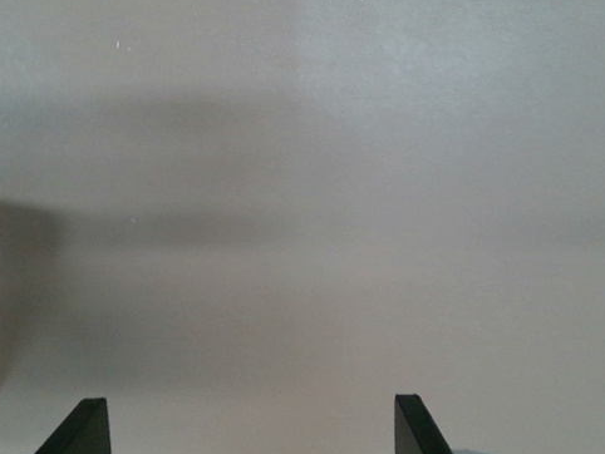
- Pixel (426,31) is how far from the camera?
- 0.405 meters
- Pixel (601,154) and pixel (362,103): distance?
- 0.216 meters
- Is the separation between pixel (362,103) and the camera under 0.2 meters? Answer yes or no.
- no
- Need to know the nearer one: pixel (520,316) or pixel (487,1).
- pixel (487,1)
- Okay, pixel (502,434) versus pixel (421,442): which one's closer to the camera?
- pixel (421,442)
